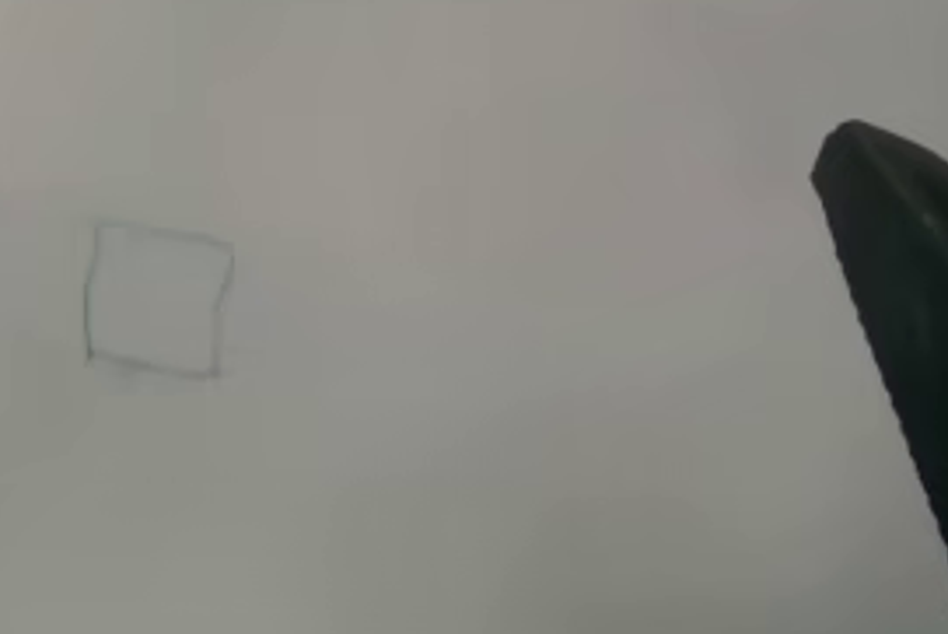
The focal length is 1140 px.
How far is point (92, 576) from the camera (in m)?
0.39
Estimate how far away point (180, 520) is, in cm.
39.3
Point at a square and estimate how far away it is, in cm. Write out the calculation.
Position in the image: (159, 274)
Opposite edges: (146, 368), (166, 233)
Size in the image = sqrt((166 - 146)^2 + (368 - 233)^2) = 136 px
Real size ≈ 4.8 cm
Depth = focal length * real size / size in the image = 1140 * 4.8 / 136 = 40.2 cm
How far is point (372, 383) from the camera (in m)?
0.40
